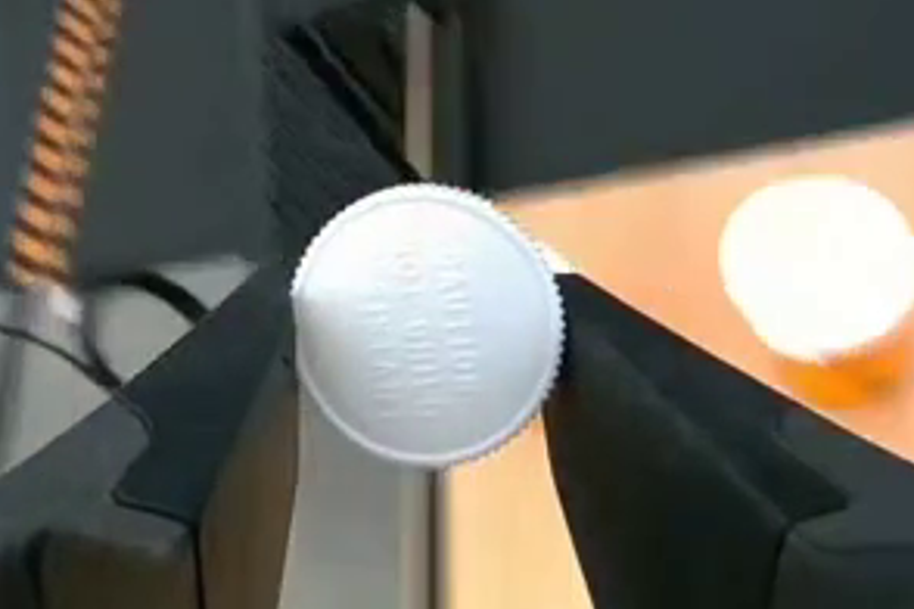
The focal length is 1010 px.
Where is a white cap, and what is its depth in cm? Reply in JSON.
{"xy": [421, 321], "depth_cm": 9.5}
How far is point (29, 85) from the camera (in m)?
2.067
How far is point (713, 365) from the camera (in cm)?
8.2
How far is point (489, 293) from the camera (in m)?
0.095
